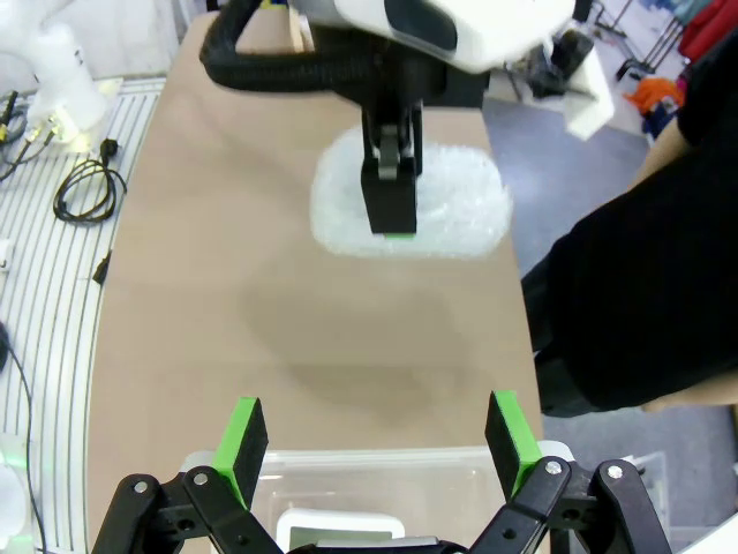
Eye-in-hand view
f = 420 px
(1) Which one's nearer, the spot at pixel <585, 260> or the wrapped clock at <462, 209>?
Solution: the wrapped clock at <462, 209>
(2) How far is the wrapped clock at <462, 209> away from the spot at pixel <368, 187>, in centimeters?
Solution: about 11.5cm
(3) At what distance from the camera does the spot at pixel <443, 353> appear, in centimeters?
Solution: about 54.0cm
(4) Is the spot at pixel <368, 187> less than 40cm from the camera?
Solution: yes
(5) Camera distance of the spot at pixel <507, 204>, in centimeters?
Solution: about 31.3cm
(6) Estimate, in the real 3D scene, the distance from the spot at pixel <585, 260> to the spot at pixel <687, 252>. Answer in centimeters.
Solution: about 22.3cm
